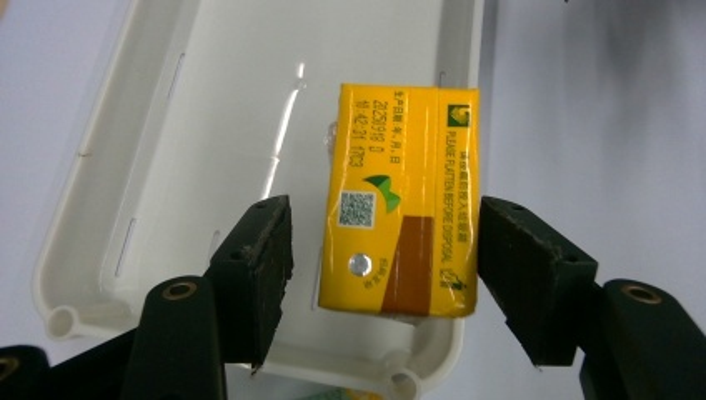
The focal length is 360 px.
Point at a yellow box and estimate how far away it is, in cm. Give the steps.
Location: (400, 240)
Edges: (396, 312), (407, 87)
Size in the image = sqrt((407 - 396)^2 + (312 - 87)^2) = 225 px
Physical size: about 6.1 cm
Depth = focal length * physical size / size in the image = 360 * 6.1 / 225 = 9.8 cm
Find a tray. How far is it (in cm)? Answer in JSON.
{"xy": [217, 104], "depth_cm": 23.4}
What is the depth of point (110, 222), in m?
0.214
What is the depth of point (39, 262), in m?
0.176
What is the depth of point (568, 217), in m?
0.195
